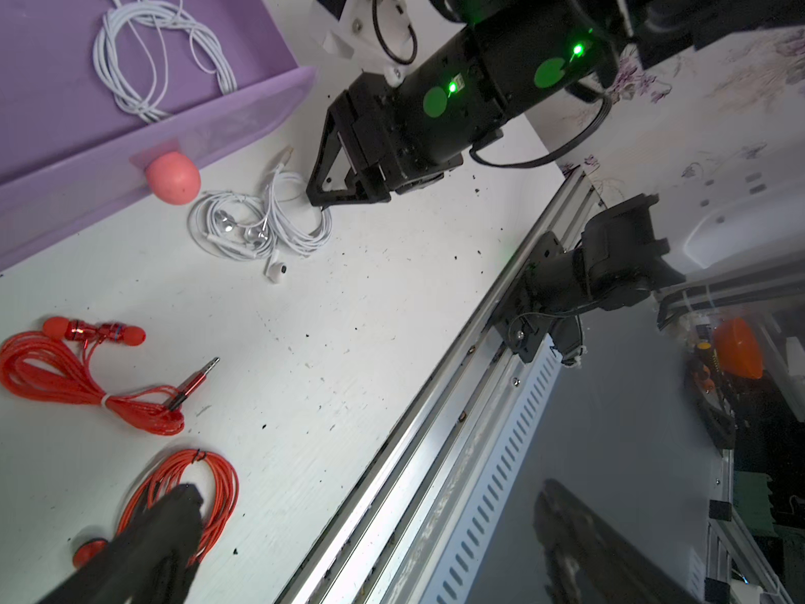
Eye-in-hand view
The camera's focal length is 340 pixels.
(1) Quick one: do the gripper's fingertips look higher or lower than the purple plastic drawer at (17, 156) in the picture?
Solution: In the picture, the gripper's fingertips appear lower than the purple plastic drawer at (17, 156).
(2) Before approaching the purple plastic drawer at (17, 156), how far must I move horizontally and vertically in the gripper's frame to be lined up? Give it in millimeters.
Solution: Move 160 mm left and 73 mm up.
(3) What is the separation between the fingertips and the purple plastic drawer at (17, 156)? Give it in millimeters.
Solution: Something like 205 mm.
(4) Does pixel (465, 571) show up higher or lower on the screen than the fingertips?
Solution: Pixel (465, 571) is lower in the image.
